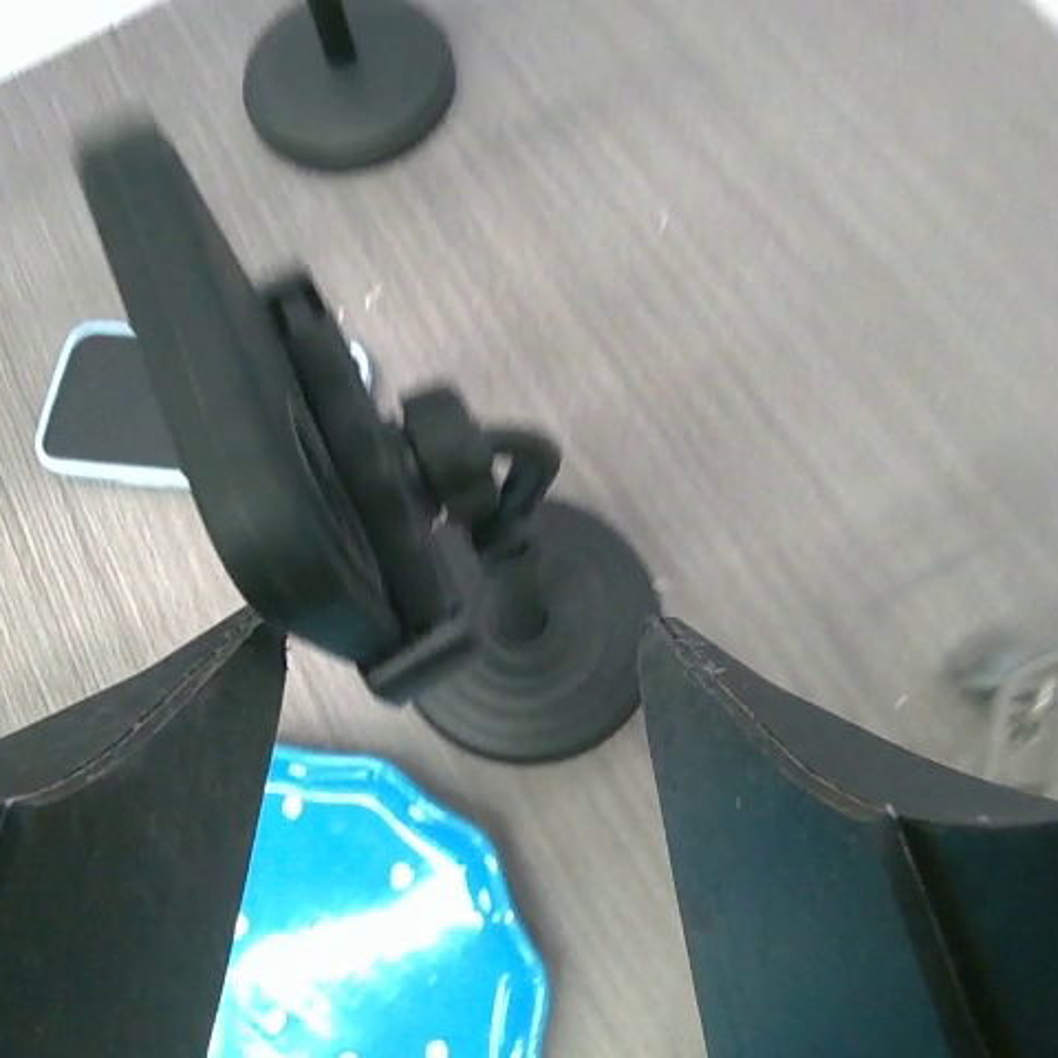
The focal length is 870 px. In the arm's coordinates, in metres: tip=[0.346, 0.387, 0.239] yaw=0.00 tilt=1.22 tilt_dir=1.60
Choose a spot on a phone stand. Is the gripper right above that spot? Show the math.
Phone stand: at (351, 78)
Going straight down, the gripper lands at: (459, 634)
Offset right in the image ~ -0.076 m
Offset up in the image ~ 0.329 m
Image right, in the arm's axes = (cos(yaw), sin(yaw)) = (cos(0.00), sin(0.00)) = (1.000, 0.000)
Image up, in the arm's axes = (-sin(yaw), cos(yaw)) = (0.000, 1.000)
Move = offset right * image right + offset up * image up = -0.076 * (1.000, 0.000) + 0.329 * (0.000, 1.000) = (-0.076, 0.329) m
New position = tip + move = (0.346, 0.387) + (-0.076, 0.329) = (0.270, 0.716) m
Length of the move = sqrt((-0.076)**2 + 0.329**2) = 0.338 m
Lined up (within 0.02 m)? 0.338 >= 0.02, so no
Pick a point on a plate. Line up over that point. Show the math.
Plate: at (380, 946)
Going straight down, the gripper lands at: (459, 634)
Offset right in the image ~ -0.048 m
Offset up in the image ~ -0.072 m
Image right, in the arm's axes = (cos(yaw), sin(yaw)) = (cos(0.00), sin(0.00)) = (1.000, 0.000)
Image up, in the arm's axes = (-sin(yaw), cos(yaw)) = (0.000, 1.000)
Move = offset right * image right + offset up * image up = -0.048 * (1.000, 0.000) + (-0.072) * (0.000, 1.000) = (-0.048, -0.072) m
New position = tip + move = (0.346, 0.387) + (-0.048, -0.072) = (0.298, 0.315) m
Length of the move = sqrt((-0.048)**2 + (-0.072)**2) = 0.087 m
Lined up to begin with (within 0.02 m)? 0.087 >= 0.02, so no
